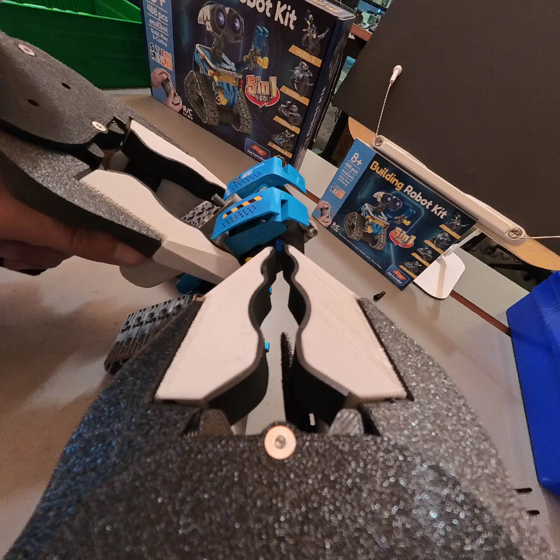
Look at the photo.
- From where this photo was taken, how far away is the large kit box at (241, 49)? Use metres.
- 0.371 metres
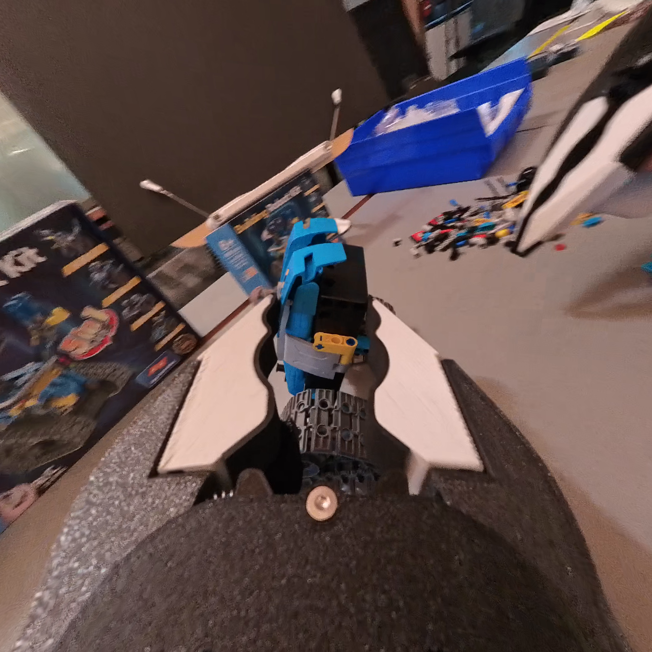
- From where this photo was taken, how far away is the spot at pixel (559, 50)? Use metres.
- 0.719 metres
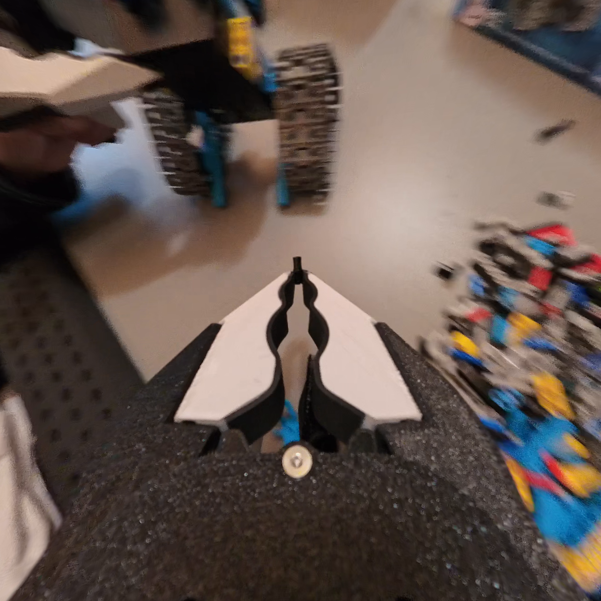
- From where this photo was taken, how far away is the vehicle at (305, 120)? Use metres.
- 0.184 metres
